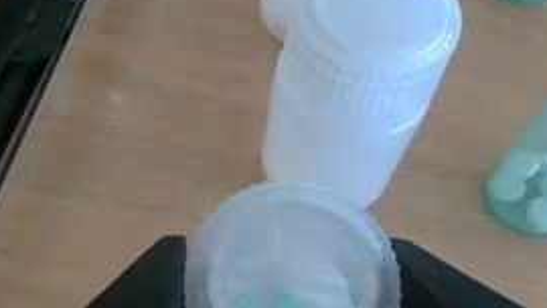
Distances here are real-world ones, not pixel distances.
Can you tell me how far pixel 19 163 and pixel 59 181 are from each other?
12mm

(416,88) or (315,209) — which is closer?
(315,209)

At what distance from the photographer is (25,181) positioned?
164 millimetres

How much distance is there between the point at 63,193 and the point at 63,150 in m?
0.013

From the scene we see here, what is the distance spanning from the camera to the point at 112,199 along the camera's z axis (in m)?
0.164

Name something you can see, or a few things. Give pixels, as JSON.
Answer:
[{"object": "clear white-capped medicine bottle", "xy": [292, 294]}]

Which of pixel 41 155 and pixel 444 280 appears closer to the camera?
pixel 444 280

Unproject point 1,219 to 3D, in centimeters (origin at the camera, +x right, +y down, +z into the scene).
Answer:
(-6.8, 1.6, 15.8)

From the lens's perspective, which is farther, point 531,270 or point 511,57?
point 511,57

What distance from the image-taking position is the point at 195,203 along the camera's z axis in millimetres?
166

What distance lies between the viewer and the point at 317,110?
13.0 cm

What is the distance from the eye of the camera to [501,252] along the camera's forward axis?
0.167 metres

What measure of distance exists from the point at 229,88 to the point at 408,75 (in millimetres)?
75

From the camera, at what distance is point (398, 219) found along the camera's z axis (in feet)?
0.554

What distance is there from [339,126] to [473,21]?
96 millimetres

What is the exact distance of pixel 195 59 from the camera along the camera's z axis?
19.0 cm

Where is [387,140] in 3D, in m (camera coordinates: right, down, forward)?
(0.023, -0.003, 0.137)

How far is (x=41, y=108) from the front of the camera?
0.575ft
